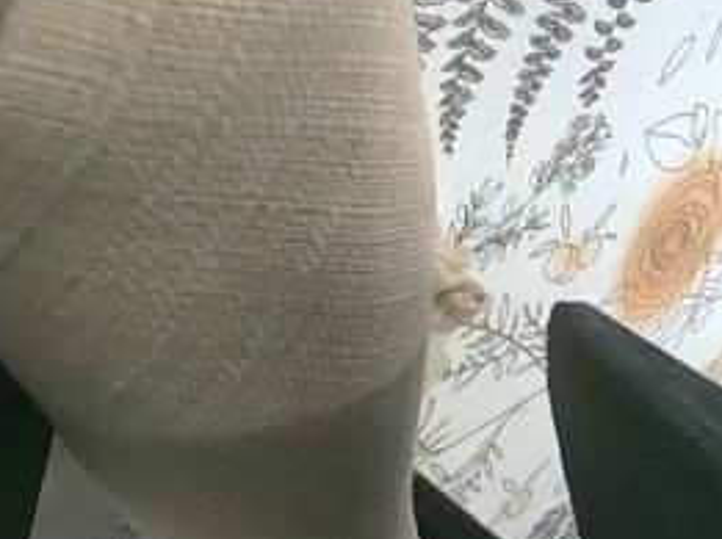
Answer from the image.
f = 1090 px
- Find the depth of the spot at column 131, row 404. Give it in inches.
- It's 4.3 inches away.
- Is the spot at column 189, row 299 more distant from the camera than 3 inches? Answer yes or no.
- Yes.
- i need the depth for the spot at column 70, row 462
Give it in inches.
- Roughly 6.7 inches from the viewpoint.
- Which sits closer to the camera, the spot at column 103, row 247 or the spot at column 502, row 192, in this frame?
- It's the spot at column 103, row 247.
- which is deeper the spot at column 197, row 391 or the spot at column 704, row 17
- The spot at column 704, row 17.
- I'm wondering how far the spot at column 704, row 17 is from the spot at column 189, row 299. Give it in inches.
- Just about 6.5 inches.
